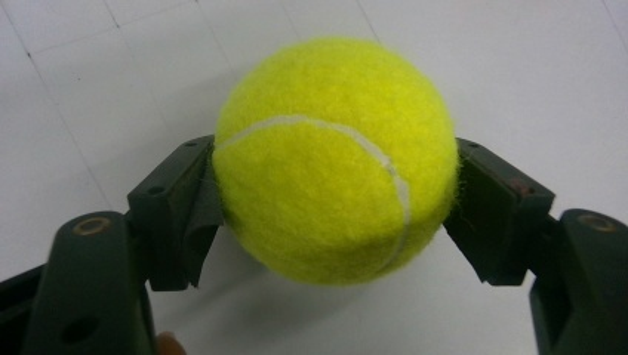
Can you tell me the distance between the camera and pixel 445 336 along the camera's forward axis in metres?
0.131

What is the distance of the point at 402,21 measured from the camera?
5.48 inches

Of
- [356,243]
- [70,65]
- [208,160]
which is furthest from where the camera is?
[70,65]

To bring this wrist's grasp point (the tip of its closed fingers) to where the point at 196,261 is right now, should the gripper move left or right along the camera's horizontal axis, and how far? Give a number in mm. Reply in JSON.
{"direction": "left", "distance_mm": 34}

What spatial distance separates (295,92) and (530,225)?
5.8cm

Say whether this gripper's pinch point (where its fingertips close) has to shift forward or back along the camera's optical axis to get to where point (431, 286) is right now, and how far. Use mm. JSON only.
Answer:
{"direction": "forward", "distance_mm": 24}

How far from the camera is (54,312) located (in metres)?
0.048

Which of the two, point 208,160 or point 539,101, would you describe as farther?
point 539,101

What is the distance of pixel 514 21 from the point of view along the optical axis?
151 millimetres

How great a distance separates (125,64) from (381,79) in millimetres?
99

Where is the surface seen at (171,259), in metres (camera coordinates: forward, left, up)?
(0.072, 0.032, -0.018)

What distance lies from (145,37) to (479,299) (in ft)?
0.554

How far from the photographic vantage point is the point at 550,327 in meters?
0.063

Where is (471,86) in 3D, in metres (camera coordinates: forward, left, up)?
(0.143, -0.070, 0.041)

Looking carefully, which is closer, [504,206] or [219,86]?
[504,206]

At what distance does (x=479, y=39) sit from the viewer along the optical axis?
146mm

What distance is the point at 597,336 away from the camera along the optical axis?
48mm

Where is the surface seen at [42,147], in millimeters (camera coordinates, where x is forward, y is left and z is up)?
(109, 93, 10)

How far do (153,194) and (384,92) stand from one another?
53mm

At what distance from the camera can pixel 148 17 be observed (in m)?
0.119

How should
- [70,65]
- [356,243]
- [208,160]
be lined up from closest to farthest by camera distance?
1. [356,243]
2. [208,160]
3. [70,65]

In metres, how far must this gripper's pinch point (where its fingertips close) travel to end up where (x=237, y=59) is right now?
0.056

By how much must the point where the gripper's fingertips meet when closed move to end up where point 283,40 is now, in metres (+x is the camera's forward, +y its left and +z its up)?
(0.021, 0.017, 0.050)

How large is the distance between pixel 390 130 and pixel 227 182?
0.036 meters

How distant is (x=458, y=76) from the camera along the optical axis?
14.2 cm

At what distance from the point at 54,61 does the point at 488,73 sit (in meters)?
0.174

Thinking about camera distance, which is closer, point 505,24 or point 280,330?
point 280,330
